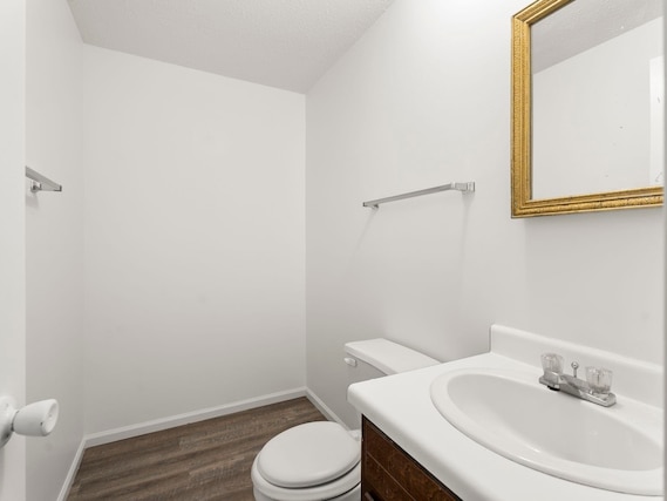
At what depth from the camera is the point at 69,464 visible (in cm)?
170

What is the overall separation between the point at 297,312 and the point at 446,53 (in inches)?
76.4

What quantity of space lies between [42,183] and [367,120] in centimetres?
144

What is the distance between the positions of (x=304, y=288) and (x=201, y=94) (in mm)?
1534

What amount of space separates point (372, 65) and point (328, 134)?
0.56 m

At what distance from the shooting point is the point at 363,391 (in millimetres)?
828

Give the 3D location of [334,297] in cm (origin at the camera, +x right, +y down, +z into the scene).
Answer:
(1, 31, 217)

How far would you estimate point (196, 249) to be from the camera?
7.41ft

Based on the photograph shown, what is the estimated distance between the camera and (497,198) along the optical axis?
1075 mm

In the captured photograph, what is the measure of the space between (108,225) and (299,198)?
4.06 feet

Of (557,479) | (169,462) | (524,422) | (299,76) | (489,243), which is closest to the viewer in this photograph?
(557,479)

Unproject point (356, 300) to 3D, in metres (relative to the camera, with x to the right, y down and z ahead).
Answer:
(0.14, 0.29, 1.91)

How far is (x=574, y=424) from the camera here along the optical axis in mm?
740

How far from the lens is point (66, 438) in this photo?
1.63 m

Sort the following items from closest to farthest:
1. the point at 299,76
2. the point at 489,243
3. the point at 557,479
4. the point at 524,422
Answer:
the point at 557,479
the point at 524,422
the point at 489,243
the point at 299,76

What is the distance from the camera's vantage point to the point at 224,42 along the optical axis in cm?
193

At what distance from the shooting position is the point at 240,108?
2.37m

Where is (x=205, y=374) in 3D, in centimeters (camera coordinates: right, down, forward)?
(-86, 85, 228)

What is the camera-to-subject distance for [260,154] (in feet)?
7.98

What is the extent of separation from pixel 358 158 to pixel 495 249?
1.05 meters

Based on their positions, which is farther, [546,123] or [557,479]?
[546,123]

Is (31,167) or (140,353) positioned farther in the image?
(140,353)

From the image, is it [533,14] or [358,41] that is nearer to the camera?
[533,14]
